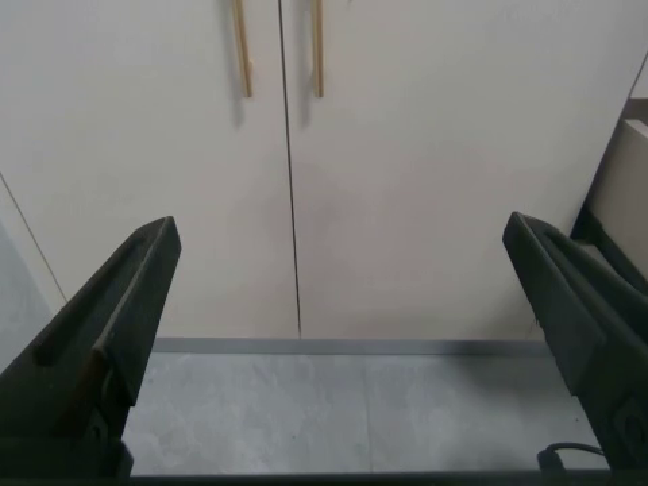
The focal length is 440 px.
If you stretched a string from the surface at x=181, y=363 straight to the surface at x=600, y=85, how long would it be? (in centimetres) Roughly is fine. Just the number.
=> 83
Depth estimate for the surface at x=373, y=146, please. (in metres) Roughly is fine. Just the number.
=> 0.56
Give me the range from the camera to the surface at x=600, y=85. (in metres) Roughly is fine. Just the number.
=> 0.51
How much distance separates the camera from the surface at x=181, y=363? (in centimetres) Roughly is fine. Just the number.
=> 88
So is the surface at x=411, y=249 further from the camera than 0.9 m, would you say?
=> no
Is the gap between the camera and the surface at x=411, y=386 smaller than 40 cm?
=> no
